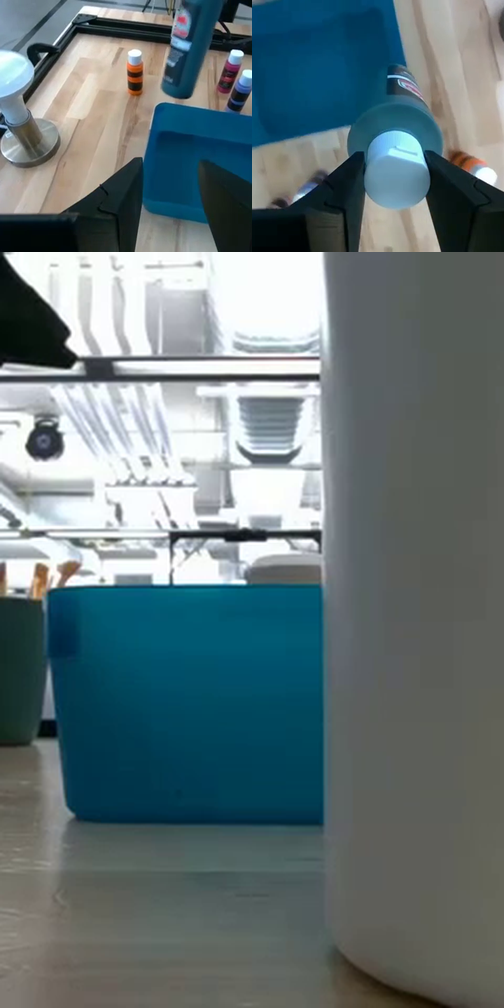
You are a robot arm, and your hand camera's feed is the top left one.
The gripper-frame move from the fingertips to the grey-blue bottle located at column 190, row 45 is 38 millimeters to the right, 56 millimeters up and 200 millimeters forward.
